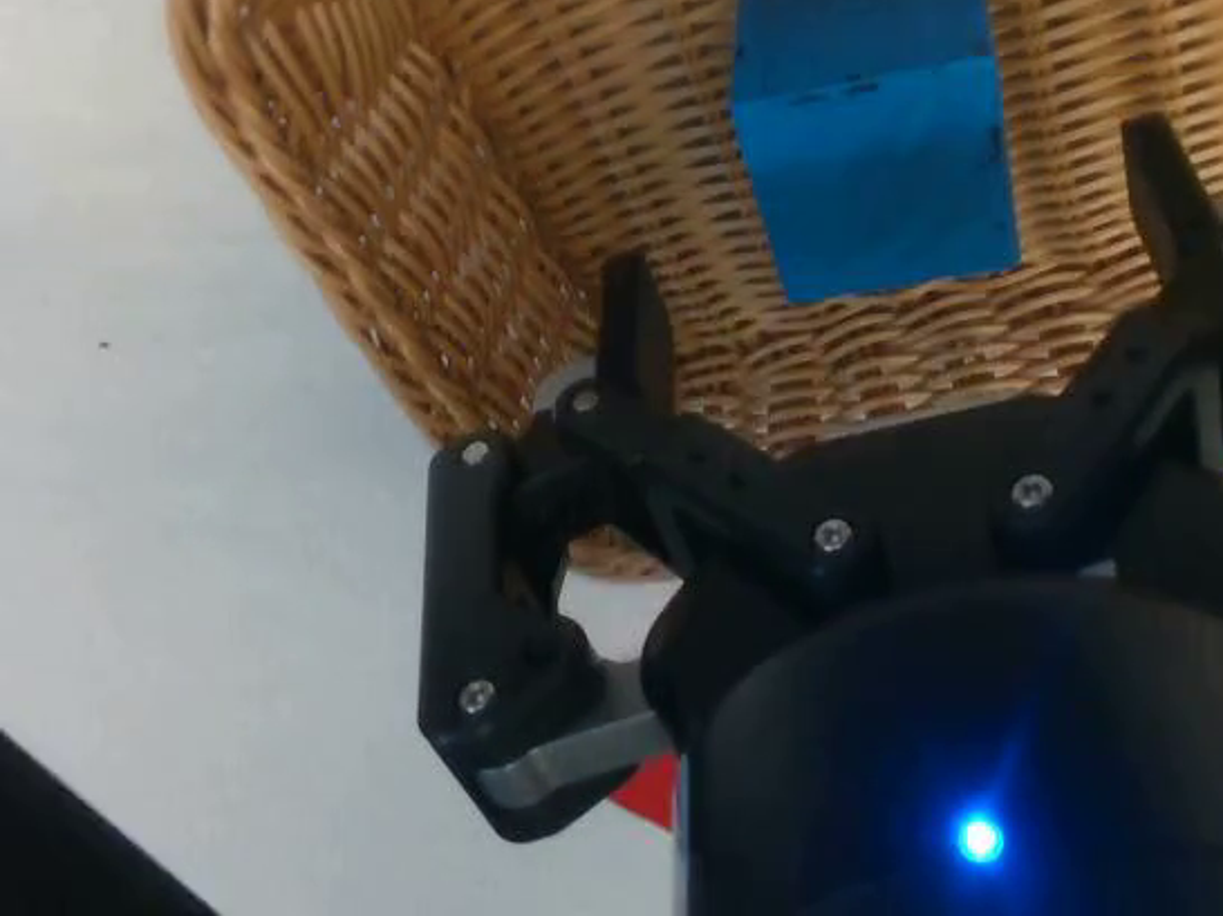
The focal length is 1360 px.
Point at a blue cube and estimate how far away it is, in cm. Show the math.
Location: (867, 119)
Opposite edges: (740, 145), (1001, 99)
Size in the image = sqrt((1001 - 740)^2 + (145 - 99)^2) = 265 px
Actual size ≈ 4.8 cm
Distance from the camera = focal length * actual size / size in the image = 1360 * 4.8 / 265 = 24.6 cm
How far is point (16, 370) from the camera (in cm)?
40.7
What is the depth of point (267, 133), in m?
0.266
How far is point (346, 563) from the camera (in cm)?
46.5
